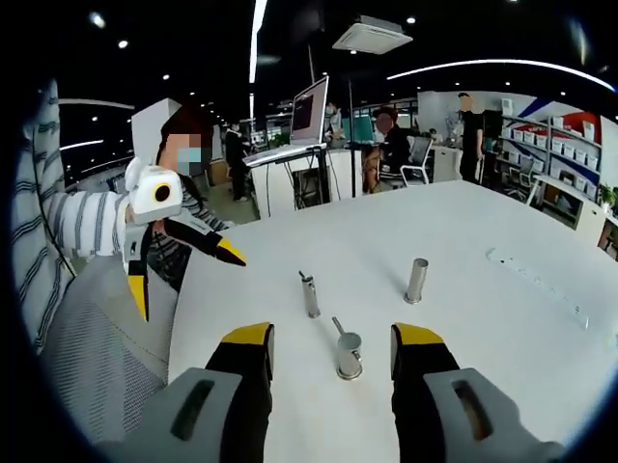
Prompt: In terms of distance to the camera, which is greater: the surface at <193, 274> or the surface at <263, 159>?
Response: the surface at <263, 159>

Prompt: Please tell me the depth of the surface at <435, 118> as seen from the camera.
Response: It's about 435.5cm away.

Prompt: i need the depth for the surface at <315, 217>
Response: Somewhere near 54.9cm.

